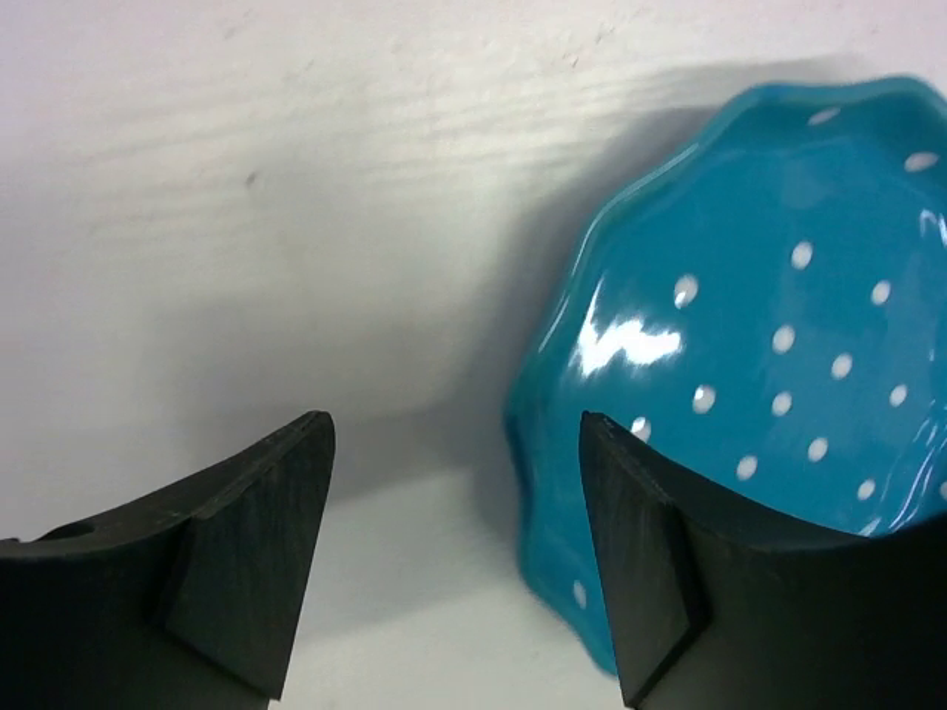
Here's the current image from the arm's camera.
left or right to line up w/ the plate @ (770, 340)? Right, no doubt.
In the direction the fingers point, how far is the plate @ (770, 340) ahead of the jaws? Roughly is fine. 4cm more.
